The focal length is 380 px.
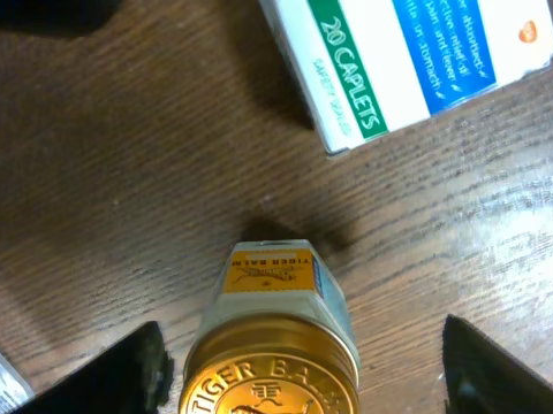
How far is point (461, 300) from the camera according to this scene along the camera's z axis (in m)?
0.127

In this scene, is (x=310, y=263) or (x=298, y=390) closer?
(x=298, y=390)

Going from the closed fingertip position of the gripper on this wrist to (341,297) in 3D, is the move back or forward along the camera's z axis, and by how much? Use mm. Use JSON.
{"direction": "forward", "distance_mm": 23}

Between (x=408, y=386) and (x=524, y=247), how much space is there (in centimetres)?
6.7

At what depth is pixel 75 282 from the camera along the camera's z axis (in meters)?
0.128

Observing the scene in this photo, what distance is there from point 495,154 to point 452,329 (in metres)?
0.055

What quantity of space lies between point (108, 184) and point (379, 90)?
8.4cm

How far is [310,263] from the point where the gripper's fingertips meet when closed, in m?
0.022

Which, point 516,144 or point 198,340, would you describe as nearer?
point 198,340

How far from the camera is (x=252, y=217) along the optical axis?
0.388 ft

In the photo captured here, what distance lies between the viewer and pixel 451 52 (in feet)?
0.230

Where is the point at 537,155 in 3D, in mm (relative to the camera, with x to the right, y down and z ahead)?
(78, -15, 109)

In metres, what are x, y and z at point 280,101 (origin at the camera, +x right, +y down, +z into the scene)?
(0.001, -0.030, 0.106)

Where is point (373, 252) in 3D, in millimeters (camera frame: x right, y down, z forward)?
(32, 15, 121)

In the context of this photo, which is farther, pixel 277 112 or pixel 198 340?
pixel 277 112

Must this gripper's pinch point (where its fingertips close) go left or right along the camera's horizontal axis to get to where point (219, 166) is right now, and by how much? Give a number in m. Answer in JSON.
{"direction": "left", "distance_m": 0.020}

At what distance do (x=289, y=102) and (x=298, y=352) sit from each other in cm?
6.6

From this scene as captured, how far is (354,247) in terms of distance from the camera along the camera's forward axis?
0.121 metres

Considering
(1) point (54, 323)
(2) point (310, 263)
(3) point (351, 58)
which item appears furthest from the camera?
(1) point (54, 323)

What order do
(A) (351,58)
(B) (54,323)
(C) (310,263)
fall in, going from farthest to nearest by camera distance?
(B) (54,323)
(C) (310,263)
(A) (351,58)

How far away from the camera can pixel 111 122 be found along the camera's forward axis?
0.357 feet

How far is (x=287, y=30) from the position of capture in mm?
75

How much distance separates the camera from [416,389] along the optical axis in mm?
141

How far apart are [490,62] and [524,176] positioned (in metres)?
0.056

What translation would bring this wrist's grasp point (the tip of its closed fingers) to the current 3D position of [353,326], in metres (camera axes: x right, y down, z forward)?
(0.024, 0.008, 0.036)

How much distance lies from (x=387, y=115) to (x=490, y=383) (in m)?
0.056

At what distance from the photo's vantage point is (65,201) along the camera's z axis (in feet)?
0.387
